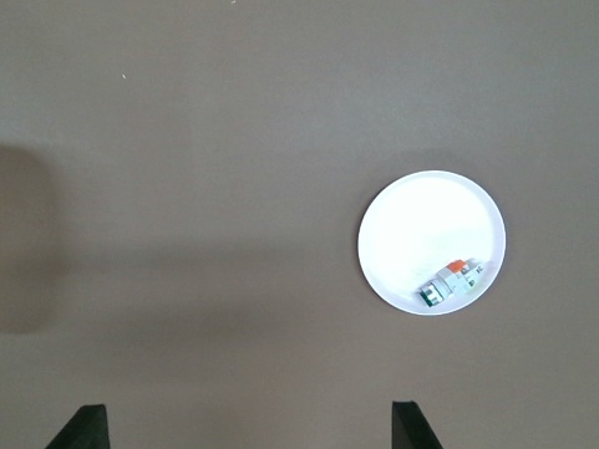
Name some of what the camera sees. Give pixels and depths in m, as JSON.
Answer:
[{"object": "white plate", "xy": [416, 224], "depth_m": 0.625}]

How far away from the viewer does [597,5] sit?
0.601m

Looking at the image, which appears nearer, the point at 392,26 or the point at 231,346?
the point at 392,26

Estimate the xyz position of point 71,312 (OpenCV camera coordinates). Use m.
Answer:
(-0.312, 0.121, 0.643)

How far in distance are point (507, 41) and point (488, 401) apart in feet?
1.537

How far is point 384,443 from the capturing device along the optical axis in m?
0.662

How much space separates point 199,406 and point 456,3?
622 millimetres

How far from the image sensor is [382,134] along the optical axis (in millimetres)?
618

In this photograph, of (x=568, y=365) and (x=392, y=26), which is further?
(x=568, y=365)

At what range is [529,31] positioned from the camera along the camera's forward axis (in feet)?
1.981

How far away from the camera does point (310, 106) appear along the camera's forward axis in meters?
0.614

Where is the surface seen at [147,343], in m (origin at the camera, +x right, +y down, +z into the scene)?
(-0.208, 0.164, 0.647)

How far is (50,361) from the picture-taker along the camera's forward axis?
0.651m

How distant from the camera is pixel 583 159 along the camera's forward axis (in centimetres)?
62.0

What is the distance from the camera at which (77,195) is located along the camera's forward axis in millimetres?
626

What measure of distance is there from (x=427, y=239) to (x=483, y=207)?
8.1 cm

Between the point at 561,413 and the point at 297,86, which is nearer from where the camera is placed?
the point at 297,86

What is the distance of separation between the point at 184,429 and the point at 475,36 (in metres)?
0.645
